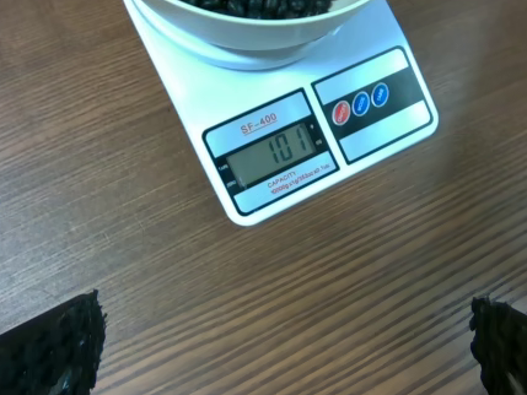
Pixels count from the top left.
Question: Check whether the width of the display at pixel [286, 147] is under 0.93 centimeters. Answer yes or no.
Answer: No.

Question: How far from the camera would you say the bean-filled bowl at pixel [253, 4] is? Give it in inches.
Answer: 8.1 inches.

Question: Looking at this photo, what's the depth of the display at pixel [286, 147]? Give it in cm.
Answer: 24.1 centimeters.

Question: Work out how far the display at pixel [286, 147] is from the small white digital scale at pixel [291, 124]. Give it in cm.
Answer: 1.4 centimeters.

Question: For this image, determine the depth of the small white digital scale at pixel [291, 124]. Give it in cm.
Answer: 24.2 centimeters.

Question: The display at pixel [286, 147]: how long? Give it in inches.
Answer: 2.0 inches.

